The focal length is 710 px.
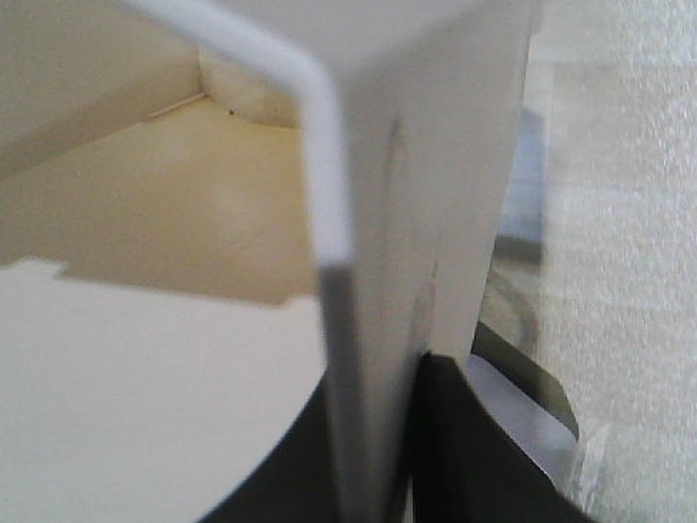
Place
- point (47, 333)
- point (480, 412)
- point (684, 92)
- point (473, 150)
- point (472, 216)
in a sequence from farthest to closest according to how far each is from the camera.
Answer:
point (684, 92)
point (47, 333)
point (472, 216)
point (473, 150)
point (480, 412)

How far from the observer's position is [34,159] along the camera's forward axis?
44.2cm

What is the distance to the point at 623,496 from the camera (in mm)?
756

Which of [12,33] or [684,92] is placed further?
[684,92]

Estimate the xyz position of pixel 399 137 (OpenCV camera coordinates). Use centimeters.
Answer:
(0.7, -1.6, 9.2)

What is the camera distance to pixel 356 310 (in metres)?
0.081

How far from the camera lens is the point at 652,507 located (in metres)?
0.744

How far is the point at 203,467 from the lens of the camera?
245 millimetres

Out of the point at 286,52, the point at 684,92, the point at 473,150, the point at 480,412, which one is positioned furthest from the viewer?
the point at 684,92

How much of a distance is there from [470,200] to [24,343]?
211mm

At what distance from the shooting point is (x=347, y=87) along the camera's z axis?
70 mm

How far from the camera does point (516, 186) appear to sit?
0.764 meters

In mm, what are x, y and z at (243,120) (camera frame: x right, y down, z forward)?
(-80, -108, 543)

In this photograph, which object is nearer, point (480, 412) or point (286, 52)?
point (286, 52)

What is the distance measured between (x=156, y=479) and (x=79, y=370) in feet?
0.220

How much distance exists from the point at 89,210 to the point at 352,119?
0.375 meters

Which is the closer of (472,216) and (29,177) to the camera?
(472,216)

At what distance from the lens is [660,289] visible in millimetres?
714

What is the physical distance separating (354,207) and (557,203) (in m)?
0.712

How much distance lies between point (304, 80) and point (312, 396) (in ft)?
0.169

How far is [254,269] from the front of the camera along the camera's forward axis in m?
0.371

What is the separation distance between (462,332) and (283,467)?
12.9 cm

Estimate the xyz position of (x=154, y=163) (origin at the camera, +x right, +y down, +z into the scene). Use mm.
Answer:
(-129, -66, 482)
